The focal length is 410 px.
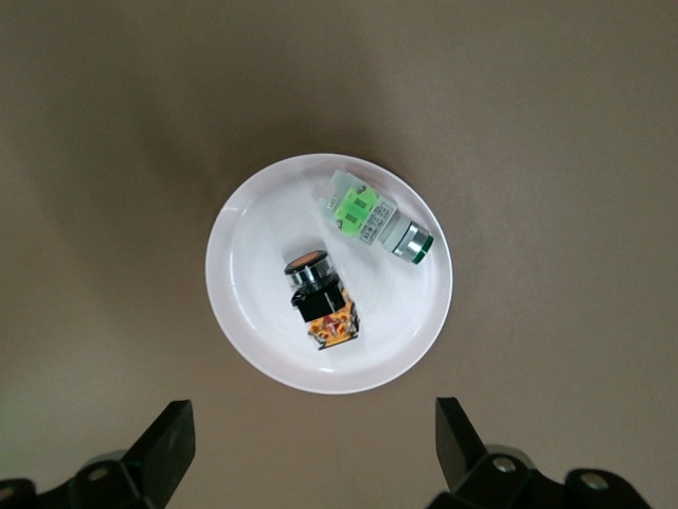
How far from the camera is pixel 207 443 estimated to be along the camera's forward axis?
37.4 centimetres

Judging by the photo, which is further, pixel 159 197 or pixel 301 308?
pixel 159 197

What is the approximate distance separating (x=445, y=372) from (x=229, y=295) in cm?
18.3

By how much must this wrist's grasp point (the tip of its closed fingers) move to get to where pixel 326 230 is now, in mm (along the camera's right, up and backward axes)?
(0, 79, -144)

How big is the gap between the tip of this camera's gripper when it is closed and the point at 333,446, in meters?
0.221

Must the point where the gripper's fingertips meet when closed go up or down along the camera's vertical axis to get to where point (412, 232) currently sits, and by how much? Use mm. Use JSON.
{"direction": "up", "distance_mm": 76}

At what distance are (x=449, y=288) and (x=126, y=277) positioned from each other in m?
0.263

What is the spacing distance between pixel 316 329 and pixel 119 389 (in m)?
0.209

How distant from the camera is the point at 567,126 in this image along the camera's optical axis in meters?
0.273

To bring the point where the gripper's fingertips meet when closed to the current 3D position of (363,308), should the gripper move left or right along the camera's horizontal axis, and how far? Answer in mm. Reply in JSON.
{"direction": "right", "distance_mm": 28}

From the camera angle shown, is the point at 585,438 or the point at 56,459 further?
the point at 56,459

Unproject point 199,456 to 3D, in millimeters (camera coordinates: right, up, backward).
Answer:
(-132, -186, -379)

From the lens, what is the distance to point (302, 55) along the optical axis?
0.932 feet

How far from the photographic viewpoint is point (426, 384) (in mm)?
332

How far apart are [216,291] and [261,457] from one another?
6.49 inches

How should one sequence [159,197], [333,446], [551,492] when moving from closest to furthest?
[551,492] < [159,197] < [333,446]

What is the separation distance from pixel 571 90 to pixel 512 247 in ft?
0.362

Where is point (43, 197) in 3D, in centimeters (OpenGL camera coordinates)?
(-24.6, 4.8, -33.6)

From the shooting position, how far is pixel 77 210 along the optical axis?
33.4 centimetres

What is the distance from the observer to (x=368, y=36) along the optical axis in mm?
276

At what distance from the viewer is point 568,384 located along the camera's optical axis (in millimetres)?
316

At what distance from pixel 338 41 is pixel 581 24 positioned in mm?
156

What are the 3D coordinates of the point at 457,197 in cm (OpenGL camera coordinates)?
(8.3, 4.2, -29.4)

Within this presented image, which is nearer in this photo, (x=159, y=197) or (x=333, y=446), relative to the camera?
(x=159, y=197)

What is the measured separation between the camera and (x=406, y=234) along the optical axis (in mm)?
278

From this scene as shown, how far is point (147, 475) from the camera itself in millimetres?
115

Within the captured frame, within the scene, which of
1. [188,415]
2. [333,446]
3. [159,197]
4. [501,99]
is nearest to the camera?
[188,415]
